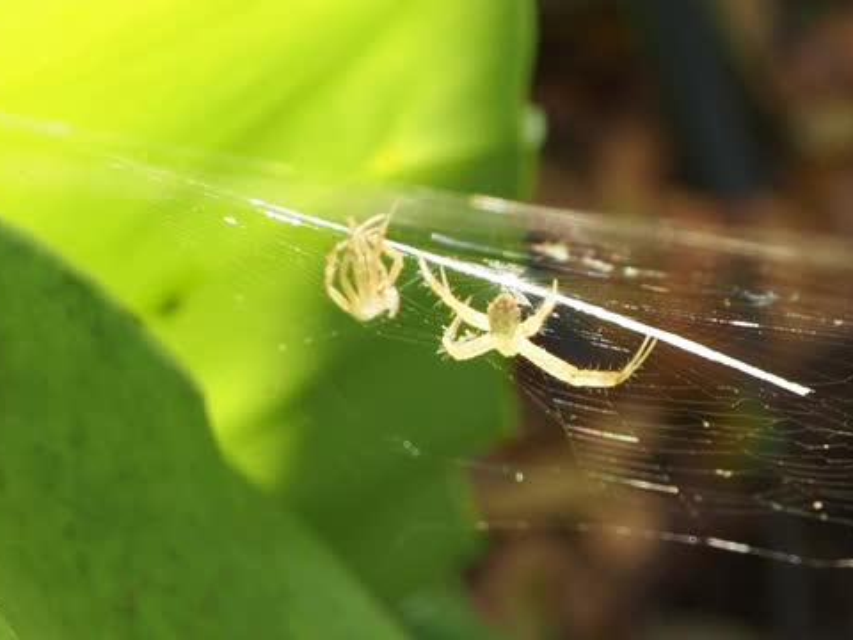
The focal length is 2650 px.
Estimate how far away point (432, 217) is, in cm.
17.7
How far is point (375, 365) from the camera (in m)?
0.176
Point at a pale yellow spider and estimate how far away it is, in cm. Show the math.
Location: (519, 335)
Edge pixels: (423, 278), (628, 377)
Span in the image = √((628 - 423)² + (377 - 278)²) = 228 px
True span ≈ 1.4 cm
Distance from the camera = focal length · true span / span in the image = 2650 · 1.4 / 228 = 16.3 cm
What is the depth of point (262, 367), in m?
0.170
